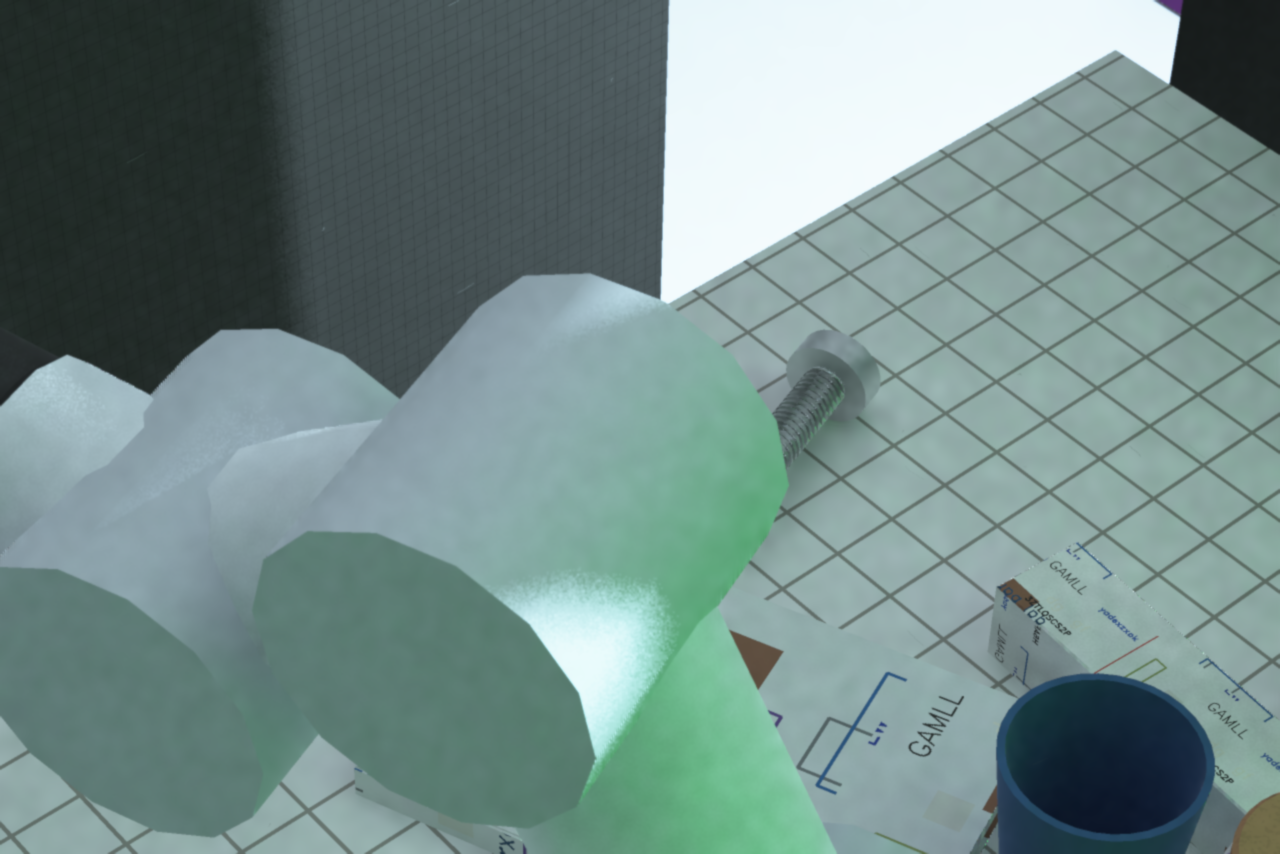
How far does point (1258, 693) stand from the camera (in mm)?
1263

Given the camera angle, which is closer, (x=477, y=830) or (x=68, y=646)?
(x=68, y=646)

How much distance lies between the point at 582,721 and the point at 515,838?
0.389m

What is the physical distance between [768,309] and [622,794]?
581 millimetres

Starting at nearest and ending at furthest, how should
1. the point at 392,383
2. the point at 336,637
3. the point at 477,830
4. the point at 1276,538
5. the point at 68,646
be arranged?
the point at 336,637 → the point at 68,646 → the point at 477,830 → the point at 1276,538 → the point at 392,383

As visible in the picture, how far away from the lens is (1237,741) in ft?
3.916

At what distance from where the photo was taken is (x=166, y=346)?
5.682 ft

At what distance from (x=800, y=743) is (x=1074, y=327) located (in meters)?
0.284

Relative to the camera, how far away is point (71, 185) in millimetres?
1617

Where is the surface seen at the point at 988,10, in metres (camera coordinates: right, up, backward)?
(0.295, 0.352, -2.734)

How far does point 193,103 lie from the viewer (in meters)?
1.643

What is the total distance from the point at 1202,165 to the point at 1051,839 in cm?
49.6

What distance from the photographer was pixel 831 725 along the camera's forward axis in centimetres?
122.7

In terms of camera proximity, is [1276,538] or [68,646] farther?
[1276,538]

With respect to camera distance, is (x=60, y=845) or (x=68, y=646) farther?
(x=60, y=845)

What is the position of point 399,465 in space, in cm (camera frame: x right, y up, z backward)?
(-6.1, -1.0, -82.3)

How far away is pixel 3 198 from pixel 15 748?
17.11 inches

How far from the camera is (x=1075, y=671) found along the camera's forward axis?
1226 millimetres

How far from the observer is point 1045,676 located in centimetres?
124.6

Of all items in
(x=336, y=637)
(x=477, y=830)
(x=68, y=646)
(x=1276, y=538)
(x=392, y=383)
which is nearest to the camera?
(x=336, y=637)

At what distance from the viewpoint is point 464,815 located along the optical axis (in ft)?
2.819

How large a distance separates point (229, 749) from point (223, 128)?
2.681 feet

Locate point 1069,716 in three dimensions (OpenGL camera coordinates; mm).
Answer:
(151, -102, -1139)
